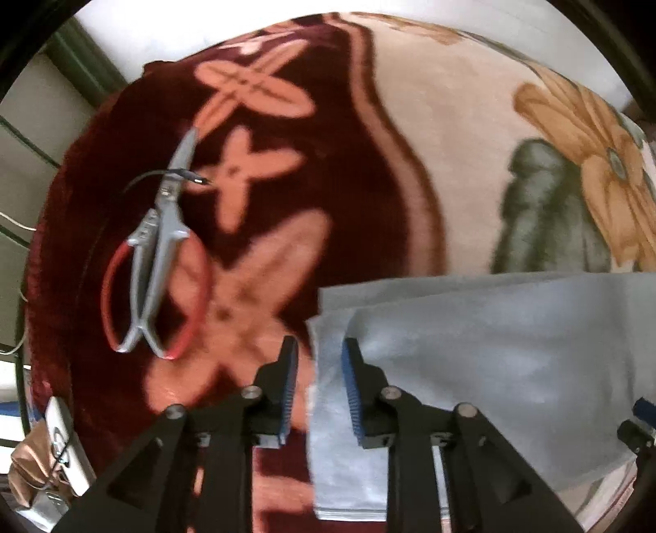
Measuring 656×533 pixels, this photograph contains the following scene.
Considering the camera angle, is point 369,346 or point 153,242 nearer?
point 369,346

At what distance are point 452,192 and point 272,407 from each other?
0.177 metres

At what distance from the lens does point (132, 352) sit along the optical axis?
0.480ft

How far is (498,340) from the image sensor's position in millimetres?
115

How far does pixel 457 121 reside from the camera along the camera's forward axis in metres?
0.171

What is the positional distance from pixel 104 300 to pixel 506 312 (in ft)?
0.953

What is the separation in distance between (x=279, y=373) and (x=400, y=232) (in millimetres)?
114

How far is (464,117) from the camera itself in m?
0.171

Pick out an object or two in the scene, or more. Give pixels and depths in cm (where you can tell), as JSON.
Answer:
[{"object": "thin black cable", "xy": [184, 175]}, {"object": "pants", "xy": [471, 361], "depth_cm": 11.5}, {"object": "blanket", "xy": [348, 172], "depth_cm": 17.2}]

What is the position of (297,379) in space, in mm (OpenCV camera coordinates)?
(-12, 57, 136)

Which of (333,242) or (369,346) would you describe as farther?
(333,242)

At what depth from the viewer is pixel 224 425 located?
6.5 centimetres

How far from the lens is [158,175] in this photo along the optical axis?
188 mm

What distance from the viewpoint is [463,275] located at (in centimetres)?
13.9

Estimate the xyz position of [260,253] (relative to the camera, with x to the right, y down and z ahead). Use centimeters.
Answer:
(-3.8, -1.7, 16.3)

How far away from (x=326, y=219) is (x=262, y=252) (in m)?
0.048

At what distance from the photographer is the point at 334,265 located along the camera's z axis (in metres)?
0.155
